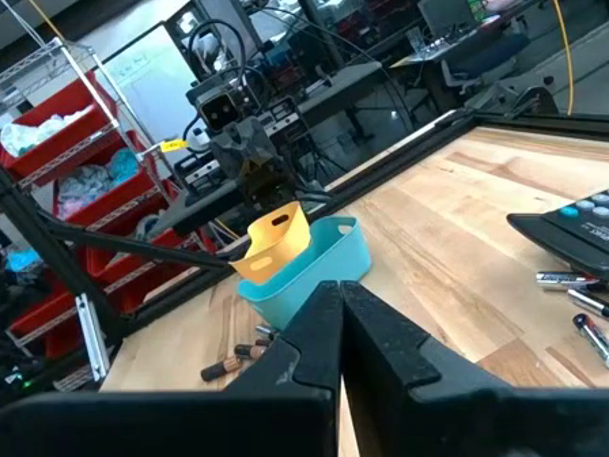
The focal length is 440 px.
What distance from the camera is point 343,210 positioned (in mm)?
753

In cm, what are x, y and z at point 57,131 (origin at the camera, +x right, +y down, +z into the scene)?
(-114.6, -45.2, 203.5)

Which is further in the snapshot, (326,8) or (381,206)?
(326,8)

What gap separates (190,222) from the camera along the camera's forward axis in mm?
1222

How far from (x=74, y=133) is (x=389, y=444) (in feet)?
7.624

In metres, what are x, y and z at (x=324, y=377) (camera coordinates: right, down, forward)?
(0.003, 0.021, 0.062)

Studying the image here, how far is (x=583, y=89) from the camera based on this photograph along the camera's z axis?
264.6cm

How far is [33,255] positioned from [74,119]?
88.2cm

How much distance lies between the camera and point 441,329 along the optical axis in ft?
1.206

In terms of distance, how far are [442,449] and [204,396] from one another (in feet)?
0.092

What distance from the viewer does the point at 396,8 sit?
2851 mm

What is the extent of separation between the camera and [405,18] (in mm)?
2875

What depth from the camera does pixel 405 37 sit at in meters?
2.772

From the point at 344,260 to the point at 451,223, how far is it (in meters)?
0.134

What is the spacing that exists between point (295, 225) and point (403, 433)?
0.571m

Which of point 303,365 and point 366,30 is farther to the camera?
point 366,30

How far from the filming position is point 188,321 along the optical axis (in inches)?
27.19

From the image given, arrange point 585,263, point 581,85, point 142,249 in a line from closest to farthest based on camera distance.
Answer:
point 585,263 < point 142,249 < point 581,85

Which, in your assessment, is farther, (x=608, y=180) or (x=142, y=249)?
(x=142, y=249)

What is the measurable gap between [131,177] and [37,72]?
803 millimetres

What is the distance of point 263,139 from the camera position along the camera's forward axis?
0.569 meters

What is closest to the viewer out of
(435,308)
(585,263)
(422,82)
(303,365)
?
(303,365)

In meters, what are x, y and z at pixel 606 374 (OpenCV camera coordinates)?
(0.178, 0.086, 0.259)
